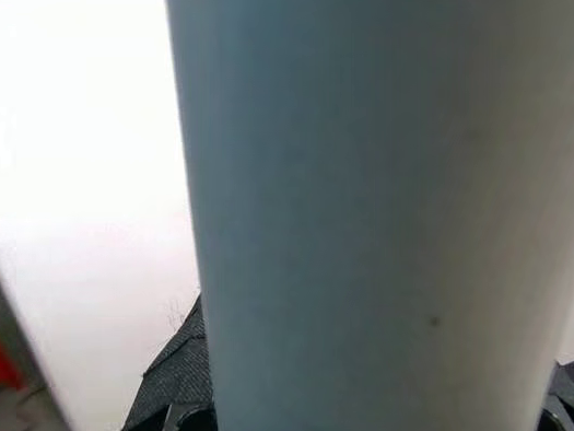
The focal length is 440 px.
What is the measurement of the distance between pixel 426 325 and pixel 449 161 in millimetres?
19

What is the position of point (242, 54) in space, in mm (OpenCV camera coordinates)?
(-5, -18, 50)

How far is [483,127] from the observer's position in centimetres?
4.7

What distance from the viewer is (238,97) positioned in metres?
0.052

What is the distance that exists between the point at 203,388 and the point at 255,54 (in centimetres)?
4.7

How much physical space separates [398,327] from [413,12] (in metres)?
0.035

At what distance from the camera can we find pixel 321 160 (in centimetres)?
5.0

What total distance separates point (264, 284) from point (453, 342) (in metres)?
0.024

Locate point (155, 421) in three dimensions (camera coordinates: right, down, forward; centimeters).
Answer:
(-1.9, 3.0, 6.3)

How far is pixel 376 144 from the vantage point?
48mm

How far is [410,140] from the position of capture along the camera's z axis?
48 millimetres

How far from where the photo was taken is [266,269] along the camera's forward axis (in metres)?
0.055

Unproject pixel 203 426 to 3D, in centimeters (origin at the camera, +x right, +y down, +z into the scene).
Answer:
(-1.2, 3.0, 6.3)

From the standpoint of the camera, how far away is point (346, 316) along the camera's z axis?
53 millimetres

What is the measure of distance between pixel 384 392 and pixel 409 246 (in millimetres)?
20

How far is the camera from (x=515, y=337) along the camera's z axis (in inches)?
2.13

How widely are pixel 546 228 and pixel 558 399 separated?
3.2 cm

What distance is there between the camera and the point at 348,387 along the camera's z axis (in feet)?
0.182
